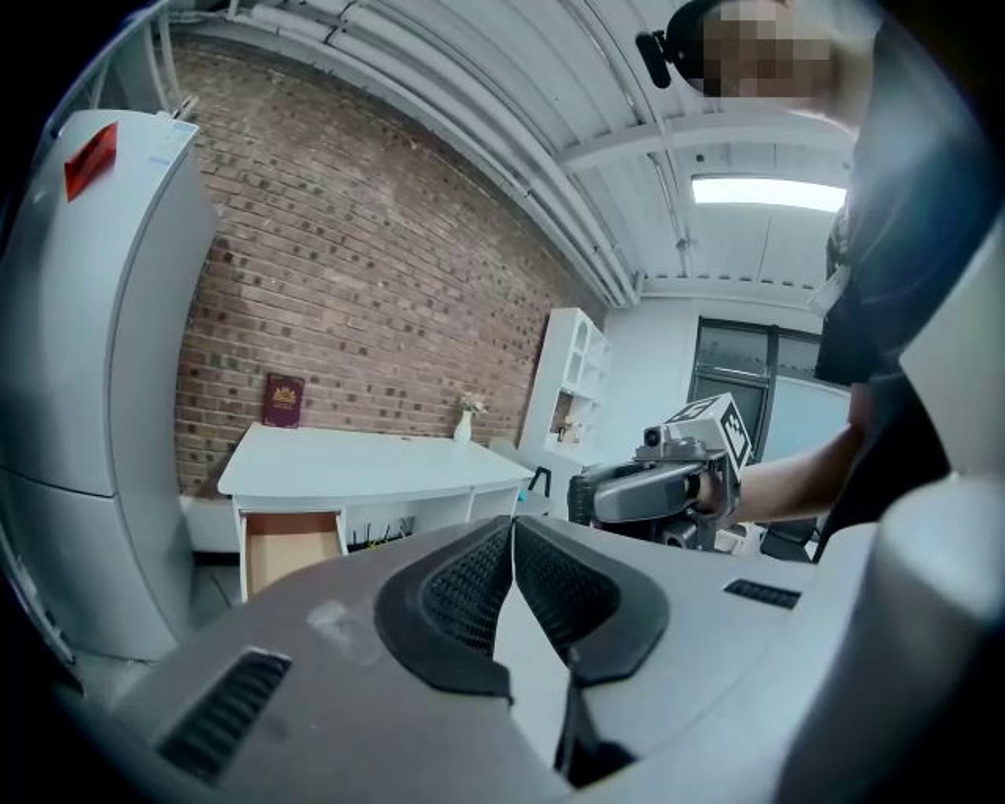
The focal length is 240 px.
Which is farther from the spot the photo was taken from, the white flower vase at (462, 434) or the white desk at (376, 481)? The white flower vase
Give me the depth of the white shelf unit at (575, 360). 74.6 inches
